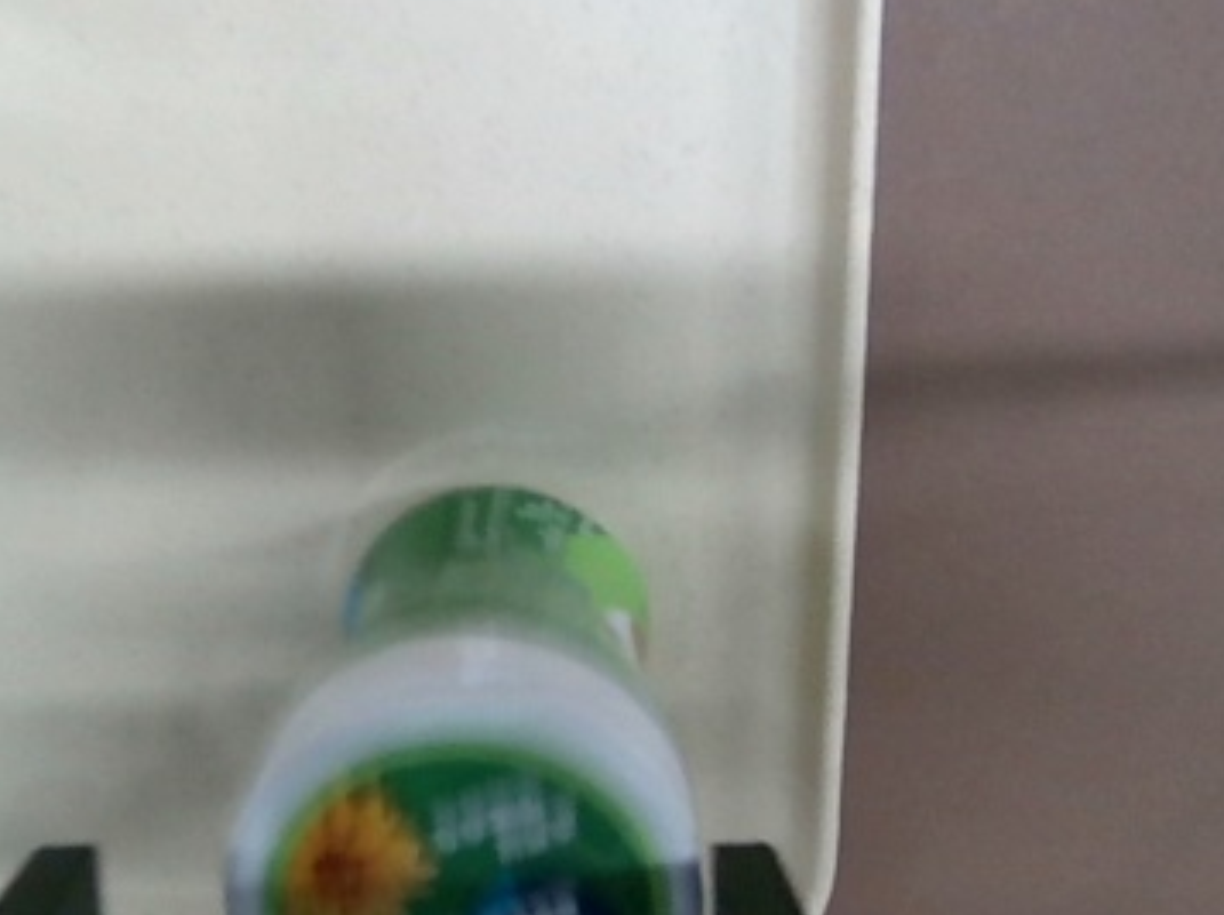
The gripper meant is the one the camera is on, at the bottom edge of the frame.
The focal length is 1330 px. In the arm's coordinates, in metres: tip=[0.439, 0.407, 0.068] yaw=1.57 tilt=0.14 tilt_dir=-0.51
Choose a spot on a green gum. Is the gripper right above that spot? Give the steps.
Green gum: at (471, 872)
Spot straight below the gripper: (415, 880)
Gap right in the picture ≈ 0.007 m
Gap up in the picture ≈ 0.005 m
Picture right, in the arm's axes = (cos(yaw), sin(yaw)) = (cos(1.57), sin(1.57)) = (0.001, 1.000)
Picture up, in the arm's axes = (-sin(yaw), cos(yaw)) = (-1.000, 0.001)
Move = gap right * picture right + gap up * picture up = 0.007 * (0.001, 1.000) + 0.005 * (-1.000, 0.001) = (-0.005, 0.007) m
New position = tip + move = (0.439, 0.407) + (-0.005, 0.007) = (0.434, 0.414) m
Distance to move = sqrt((-0.005)^2 + 0.007^2) = 0.009 m
Lined up (within 0.02 m)? 0.009 < 0.02, so yes
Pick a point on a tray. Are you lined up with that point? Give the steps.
Tray: at (245, 49)
Spot straight below the gripper: (415, 880)
Gap right in the picture ≈ -0.033 m
Gap up in the picture ≈ 0.097 m
Picture right, in the arm's axes = (cos(yaw), sin(yaw)) = (cos(1.57), sin(1.57)) = (0.001, 1.000)
Picture up, in the arm's axes = (-sin(yaw), cos(yaw)) = (-1.000, 0.001)
Move = gap right * picture right + gap up * picture up = -0.033 * (0.001, 1.000) + 0.097 * (-1.000, 0.001) = (-0.097, -0.033) m
New position = tip + move = (0.439, 0.407) + (-0.097, -0.033) = (0.342, 0.374) m
Distance to move = sqrt((-0.097)^2 + (-0.033)^2) = 0.102 m
Lined up (within 0.02 m)? 0.102 >= 0.02, so no
